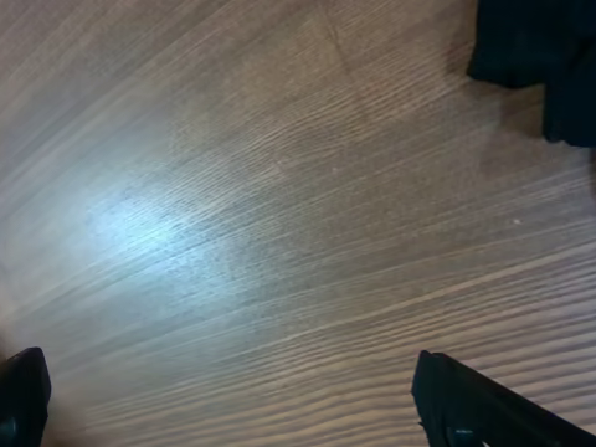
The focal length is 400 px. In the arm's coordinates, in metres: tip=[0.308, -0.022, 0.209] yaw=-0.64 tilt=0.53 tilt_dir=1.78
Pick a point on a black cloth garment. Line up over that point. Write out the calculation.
Black cloth garment: pixel (561, 56)
Going straight down, the gripper lands at: (363, 246)
Offset right in the image ~ 0.100 m
Offset up in the image ~ 0.110 m
Image right, in the arm's axes = (cos(yaw), sin(yaw)) = (cos(-0.64), sin(-0.64)) = (0.802, -0.597)
Image up, in the arm's axes = (-sin(yaw), cos(yaw)) = (0.597, 0.802)
Move = offset right * image right + offset up * image up = 0.100 * (0.802, -0.597) + 0.110 * (0.597, 0.802) = (0.146, 0.029) m
New position = tip + move = (0.308, -0.022) + (0.146, 0.029) = (0.454, 0.007) m
Length of the move = sqrt(0.146**2 + 0.029**2) = 0.149 m
Already lined up (within 0.02 m)? 0.149 >= 0.02, so no
